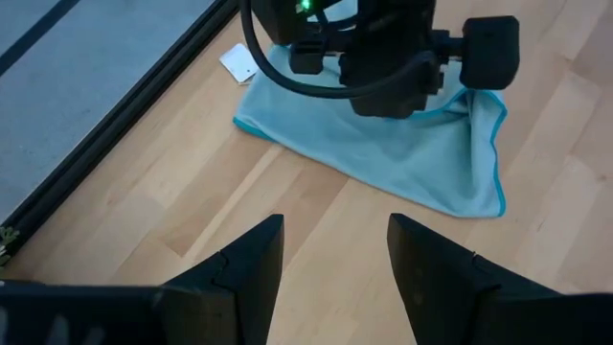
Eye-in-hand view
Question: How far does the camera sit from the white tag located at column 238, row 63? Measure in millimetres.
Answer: 374 millimetres.

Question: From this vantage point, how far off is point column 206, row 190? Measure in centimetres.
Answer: 34.0 centimetres.

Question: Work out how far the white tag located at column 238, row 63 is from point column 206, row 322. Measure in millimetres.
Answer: 371 millimetres.

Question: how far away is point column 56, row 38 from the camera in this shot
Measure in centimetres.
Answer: 86.9 centimetres.

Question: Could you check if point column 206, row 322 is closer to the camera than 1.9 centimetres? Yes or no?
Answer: No.

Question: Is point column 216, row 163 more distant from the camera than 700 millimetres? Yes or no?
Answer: No.

